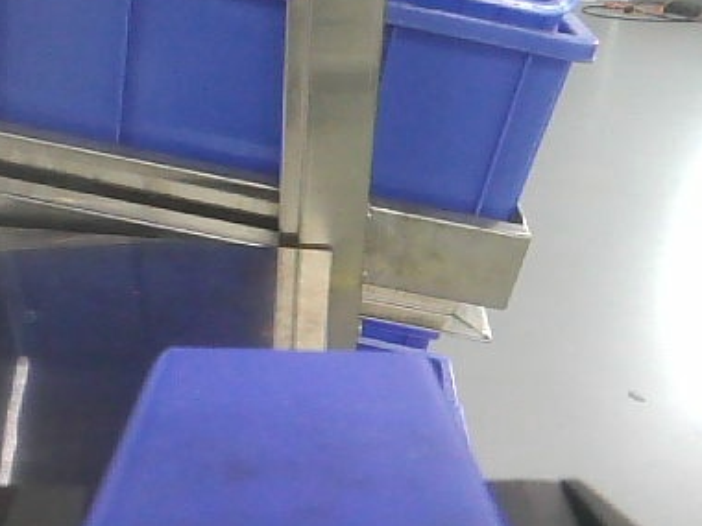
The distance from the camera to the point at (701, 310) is 2.093 m.
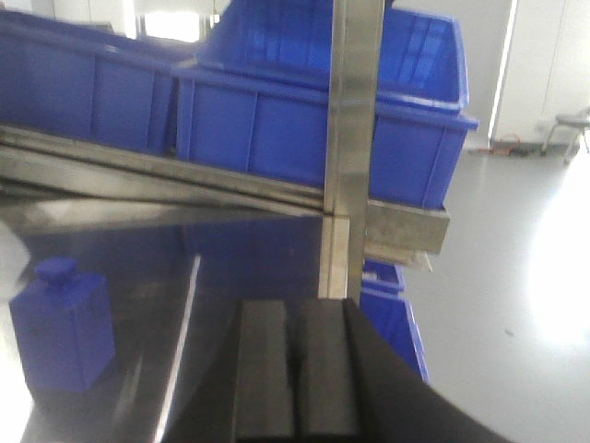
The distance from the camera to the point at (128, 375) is 0.335 m.
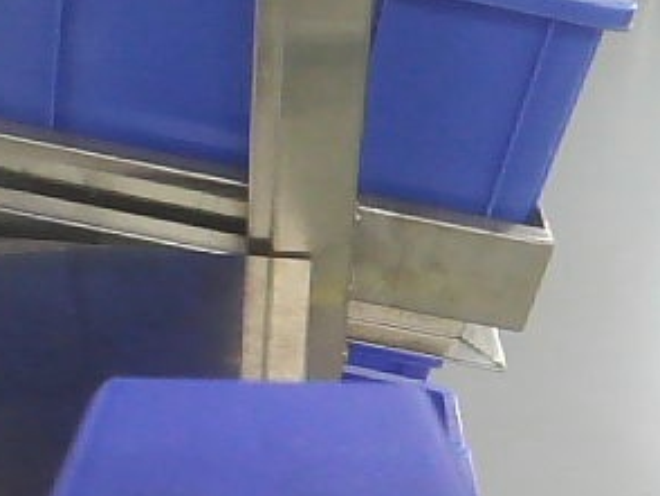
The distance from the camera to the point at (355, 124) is 0.618 m.
